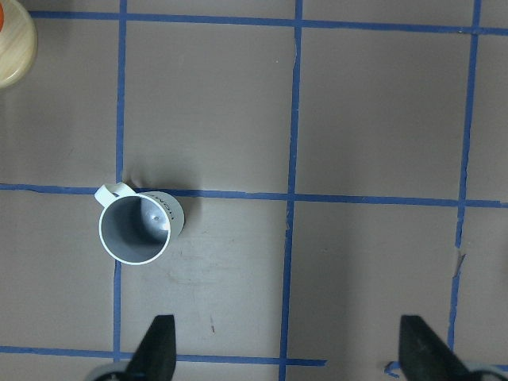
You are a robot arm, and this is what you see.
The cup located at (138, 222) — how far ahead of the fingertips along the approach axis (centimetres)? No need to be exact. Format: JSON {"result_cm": 36}
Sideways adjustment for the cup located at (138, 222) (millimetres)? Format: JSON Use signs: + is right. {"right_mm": -183}
